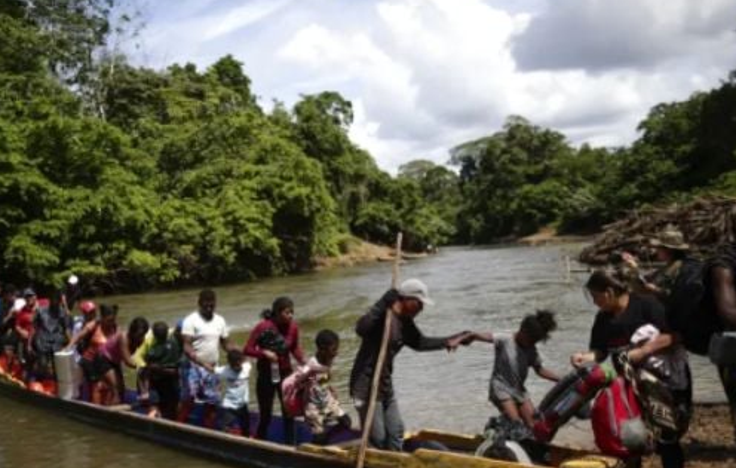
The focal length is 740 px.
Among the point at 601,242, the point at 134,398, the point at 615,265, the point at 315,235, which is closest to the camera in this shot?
the point at 615,265

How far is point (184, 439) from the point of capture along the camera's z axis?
8404 mm

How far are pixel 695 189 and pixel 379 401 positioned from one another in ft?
149

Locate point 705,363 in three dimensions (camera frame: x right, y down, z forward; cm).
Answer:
(488, 188, 1153)

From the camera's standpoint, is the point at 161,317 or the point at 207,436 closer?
the point at 207,436

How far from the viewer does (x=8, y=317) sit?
12.9 m

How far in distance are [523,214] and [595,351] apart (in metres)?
71.5

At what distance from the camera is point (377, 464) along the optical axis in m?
6.35

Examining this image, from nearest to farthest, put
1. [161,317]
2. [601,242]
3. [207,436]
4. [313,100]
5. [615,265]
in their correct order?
1. [615,265]
2. [207,436]
3. [161,317]
4. [601,242]
5. [313,100]

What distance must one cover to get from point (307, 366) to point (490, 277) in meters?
25.8

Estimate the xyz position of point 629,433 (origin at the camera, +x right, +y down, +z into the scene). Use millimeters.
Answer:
(1699, 1304, 5135)

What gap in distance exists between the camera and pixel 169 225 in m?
33.1

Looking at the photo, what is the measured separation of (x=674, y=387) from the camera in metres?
5.19

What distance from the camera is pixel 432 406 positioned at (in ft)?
34.0

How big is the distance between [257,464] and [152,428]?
2.08 m

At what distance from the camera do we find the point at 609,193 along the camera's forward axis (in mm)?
60000

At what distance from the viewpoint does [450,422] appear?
948cm

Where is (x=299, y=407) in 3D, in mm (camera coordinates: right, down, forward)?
(-717, 1765, 7565)

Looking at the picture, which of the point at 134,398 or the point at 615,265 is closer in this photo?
the point at 615,265

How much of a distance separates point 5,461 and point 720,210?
910 inches

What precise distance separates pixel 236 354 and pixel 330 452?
171cm

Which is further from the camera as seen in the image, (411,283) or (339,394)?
(339,394)

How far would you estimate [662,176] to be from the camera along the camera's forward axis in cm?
5345
